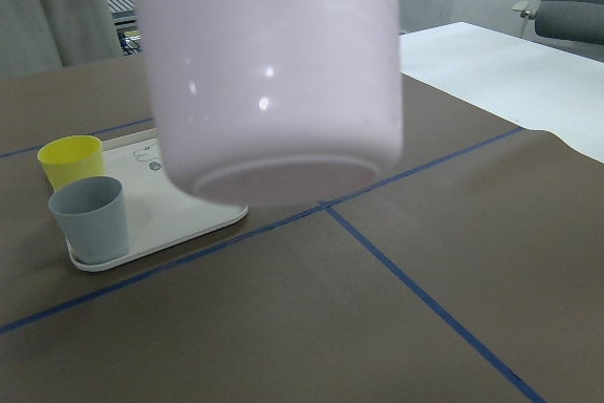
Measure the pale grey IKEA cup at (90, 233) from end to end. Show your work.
Actual size ~ 9.9 cm
Opposite edges: (82, 179), (95, 263)
Size in the image = sqrt((95 - 82)**2 + (263 - 179)**2) = 85 px
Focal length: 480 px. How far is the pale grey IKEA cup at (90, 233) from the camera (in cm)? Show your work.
Distance from the camera = focal length * actual size / size in the image = 480 * 9.9 / 85 = 55.9 cm
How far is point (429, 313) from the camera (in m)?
0.489
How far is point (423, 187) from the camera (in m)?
0.680
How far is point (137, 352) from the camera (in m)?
0.461
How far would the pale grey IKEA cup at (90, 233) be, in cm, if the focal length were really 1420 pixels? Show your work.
Distance from the camera = focal length * actual size / size in the image = 1420 * 9.9 / 85 = 165.4 cm
